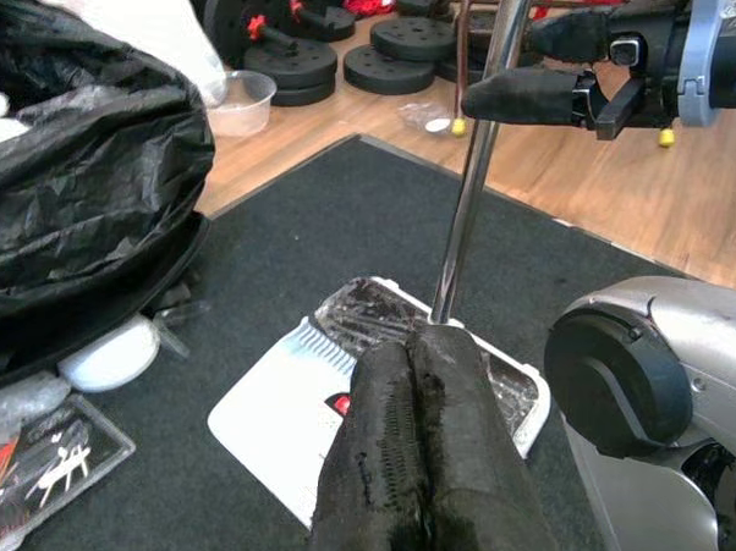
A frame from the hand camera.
### The spot at (452, 136) and the spot at (377, 48): how much farther off is the second one? Answer in a sentence.
The camera's distance to the spot at (377, 48) is greater than its distance to the spot at (452, 136) by 180 millimetres.

### The spot at (99, 503) and the spot at (430, 218): how much farther off is the second one? Answer in a sentence.
The camera's distance to the spot at (430, 218) is greater than its distance to the spot at (99, 503) by 309 millimetres.

### The spot at (367, 436) and the spot at (374, 143): how much farther off is the second one? Answer in a sentence.
The camera's distance to the spot at (374, 143) is greater than its distance to the spot at (367, 436) by 840 millimetres.

